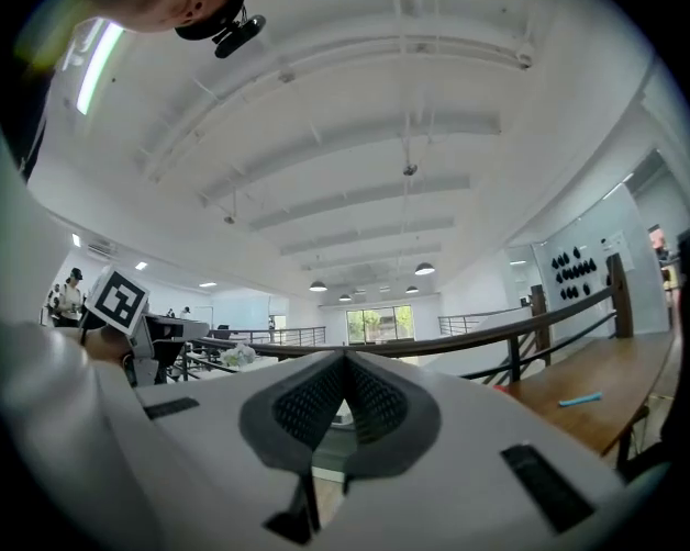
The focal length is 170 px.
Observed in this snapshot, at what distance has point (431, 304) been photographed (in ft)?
20.084

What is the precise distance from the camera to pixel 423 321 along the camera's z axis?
236.65 inches

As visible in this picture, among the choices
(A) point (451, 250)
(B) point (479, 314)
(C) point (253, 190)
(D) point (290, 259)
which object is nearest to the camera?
(C) point (253, 190)

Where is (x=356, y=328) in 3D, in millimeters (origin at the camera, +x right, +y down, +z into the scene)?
(455, 2127, 6419)

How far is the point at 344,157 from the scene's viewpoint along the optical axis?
2393mm

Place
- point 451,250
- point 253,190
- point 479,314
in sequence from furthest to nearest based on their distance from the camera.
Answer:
point 451,250
point 479,314
point 253,190

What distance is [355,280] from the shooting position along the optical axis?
6.746 m

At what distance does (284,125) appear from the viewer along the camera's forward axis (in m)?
1.720

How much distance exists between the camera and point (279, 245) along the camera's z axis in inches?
203.58

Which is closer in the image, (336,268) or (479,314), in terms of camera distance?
(479,314)

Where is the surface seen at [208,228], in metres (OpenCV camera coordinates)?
(-3.215, -1.078, 3.173)

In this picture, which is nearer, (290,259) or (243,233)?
(243,233)

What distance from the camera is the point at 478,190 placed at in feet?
8.909

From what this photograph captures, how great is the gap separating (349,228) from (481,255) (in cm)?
342.3

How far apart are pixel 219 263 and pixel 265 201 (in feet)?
6.356

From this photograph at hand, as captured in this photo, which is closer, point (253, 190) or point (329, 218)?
point (253, 190)

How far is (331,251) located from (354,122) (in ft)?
12.938

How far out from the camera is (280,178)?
268.9 cm

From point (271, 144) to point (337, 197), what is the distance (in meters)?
1.722

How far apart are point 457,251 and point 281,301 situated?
6133mm

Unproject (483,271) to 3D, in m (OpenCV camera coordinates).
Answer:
(3.405, -0.079, 3.340)

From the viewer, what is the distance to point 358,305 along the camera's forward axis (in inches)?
261.34

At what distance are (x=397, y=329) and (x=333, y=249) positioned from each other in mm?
3942
